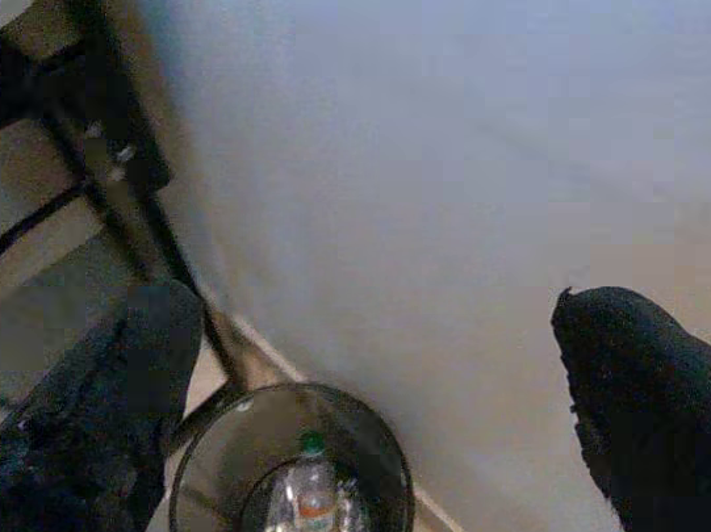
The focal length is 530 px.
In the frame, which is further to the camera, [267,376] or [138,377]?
[267,376]

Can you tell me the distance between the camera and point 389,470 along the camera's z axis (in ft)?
2.069

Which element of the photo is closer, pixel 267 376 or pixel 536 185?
pixel 536 185

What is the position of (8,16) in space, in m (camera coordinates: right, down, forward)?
(-0.180, -0.130, 0.268)

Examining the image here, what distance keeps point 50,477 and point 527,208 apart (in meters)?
0.222

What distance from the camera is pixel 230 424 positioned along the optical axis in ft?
2.101

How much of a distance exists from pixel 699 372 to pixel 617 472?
0.075 feet

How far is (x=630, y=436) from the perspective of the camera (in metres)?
0.081

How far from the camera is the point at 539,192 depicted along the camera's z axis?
0.232 metres

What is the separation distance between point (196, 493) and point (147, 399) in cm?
66.0

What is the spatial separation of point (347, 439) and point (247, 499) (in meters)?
0.175

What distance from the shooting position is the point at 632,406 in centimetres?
8.0

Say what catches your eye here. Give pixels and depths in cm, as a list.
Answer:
- orange label (314,528): 68.7 cm

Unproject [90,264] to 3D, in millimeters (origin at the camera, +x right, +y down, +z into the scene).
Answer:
(-416, -2, 817)

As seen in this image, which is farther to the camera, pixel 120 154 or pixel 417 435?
pixel 417 435

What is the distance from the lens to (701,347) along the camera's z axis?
76 millimetres

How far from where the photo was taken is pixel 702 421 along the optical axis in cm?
6.7

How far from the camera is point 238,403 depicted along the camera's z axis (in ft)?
2.047
